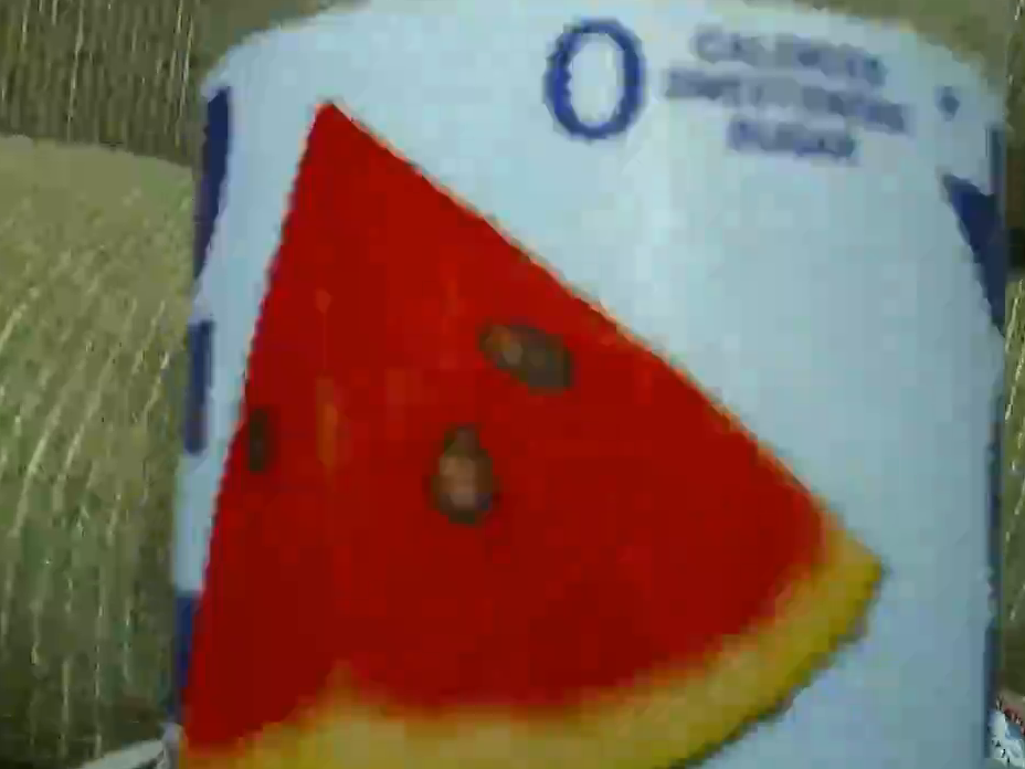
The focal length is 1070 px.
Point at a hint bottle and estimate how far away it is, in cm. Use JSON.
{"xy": [595, 324], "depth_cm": 6.3}
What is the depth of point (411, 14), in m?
0.067
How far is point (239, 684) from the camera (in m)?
0.069
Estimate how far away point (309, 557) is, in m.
0.066
